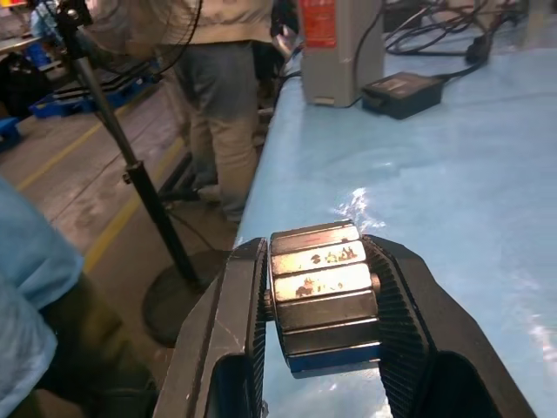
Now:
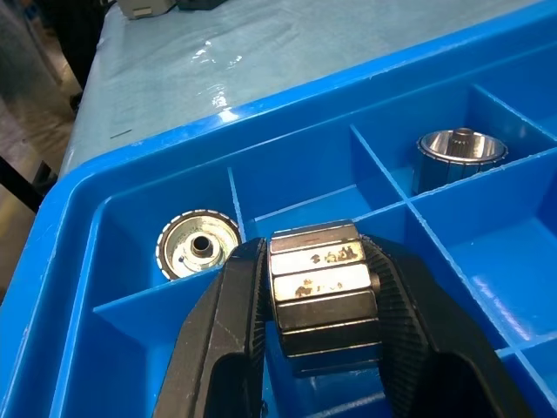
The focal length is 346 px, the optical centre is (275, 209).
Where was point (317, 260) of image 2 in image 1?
moved
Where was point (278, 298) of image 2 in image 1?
moved
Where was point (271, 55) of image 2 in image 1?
[488, 223]
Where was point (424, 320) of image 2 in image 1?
on the gripper
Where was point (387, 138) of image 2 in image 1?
out of view
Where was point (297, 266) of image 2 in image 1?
moved
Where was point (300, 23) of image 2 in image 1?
[526, 182]
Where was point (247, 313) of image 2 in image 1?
on the gripper
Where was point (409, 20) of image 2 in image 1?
out of view
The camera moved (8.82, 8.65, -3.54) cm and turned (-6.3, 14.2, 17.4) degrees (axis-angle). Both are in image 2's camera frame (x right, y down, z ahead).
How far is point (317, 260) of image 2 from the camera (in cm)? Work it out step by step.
In image 1: it moved, so can't triangulate
Depth ≈ 8.5 cm
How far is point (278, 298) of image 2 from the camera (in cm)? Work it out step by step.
In image 1: it moved, so can't triangulate
Depth ≈ 8.1 cm
